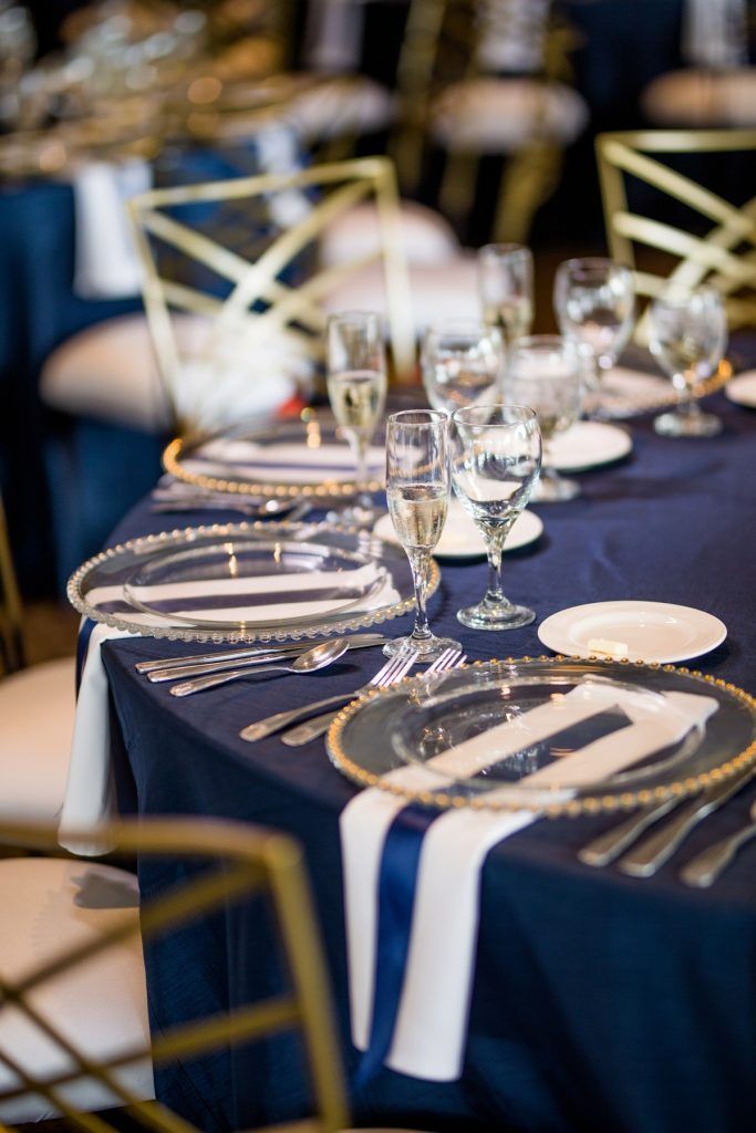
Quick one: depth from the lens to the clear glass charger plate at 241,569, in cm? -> From the viewpoint of this photo, the clear glass charger plate at 241,569 is 207.3 centimeters away.
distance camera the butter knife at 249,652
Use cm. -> From where the picture was taken, the butter knife at 249,652 is about 188.1 centimeters away.
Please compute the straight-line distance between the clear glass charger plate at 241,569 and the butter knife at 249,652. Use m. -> A straight line from the clear glass charger plate at 241,569 to the butter knife at 249,652 would be 0.204 meters long.
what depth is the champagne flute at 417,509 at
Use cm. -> Relative to the camera, the champagne flute at 417,509 sits at a depth of 185.9 centimeters.
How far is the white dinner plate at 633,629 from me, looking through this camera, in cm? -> In this image, the depth of the white dinner plate at 633,629 is roughly 189.3 centimeters.
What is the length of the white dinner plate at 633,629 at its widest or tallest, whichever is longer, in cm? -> In real life, the white dinner plate at 633,629 is about 15.4 centimeters long.
